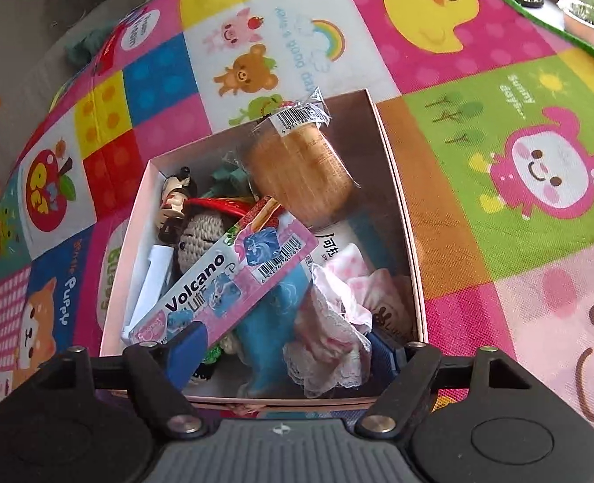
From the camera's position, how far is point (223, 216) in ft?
0.65

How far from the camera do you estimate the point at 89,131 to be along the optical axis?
36.9cm

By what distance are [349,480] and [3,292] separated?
0.72 meters

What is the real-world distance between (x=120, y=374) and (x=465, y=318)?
186mm

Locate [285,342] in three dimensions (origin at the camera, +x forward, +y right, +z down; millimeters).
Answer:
(163, -6, 51)

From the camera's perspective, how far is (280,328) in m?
0.17

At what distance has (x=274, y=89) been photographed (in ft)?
1.05

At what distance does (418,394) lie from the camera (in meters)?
0.07

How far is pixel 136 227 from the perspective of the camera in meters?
0.24

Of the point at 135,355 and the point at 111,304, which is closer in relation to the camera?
the point at 135,355

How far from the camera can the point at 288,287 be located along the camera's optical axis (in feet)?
0.55

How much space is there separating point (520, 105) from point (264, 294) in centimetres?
27.3

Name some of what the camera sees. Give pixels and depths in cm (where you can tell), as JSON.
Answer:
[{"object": "colourful play mat", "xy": [497, 138], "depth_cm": 22.9}, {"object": "wrapped brown roll", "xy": [303, 173], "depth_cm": 19.2}, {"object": "open pink cardboard box", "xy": [405, 199]}, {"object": "green cloth", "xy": [86, 47], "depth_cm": 70.7}, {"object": "crocheted doll", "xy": [193, 239], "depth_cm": 19.9}]

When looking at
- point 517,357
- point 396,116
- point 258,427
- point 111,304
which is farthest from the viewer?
point 396,116

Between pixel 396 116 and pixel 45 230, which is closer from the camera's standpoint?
pixel 396 116

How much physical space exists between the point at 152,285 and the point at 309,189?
120 millimetres

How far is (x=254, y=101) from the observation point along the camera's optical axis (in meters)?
0.33

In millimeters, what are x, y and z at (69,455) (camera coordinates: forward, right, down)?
(37, -39, 37)
